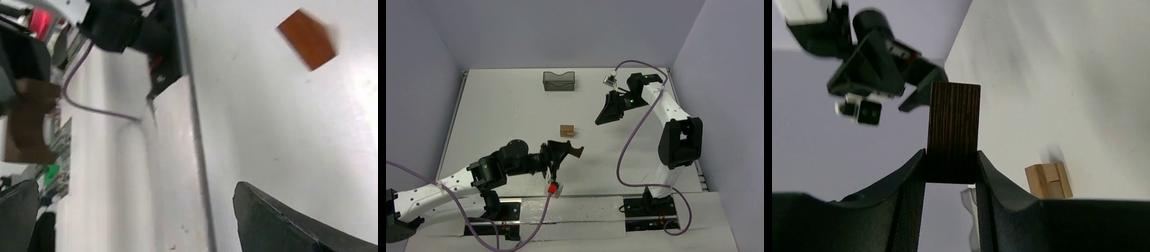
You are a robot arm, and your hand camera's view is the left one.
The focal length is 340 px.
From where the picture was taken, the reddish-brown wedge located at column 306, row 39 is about 34 cm away.
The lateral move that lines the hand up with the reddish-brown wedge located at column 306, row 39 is 16 cm right.
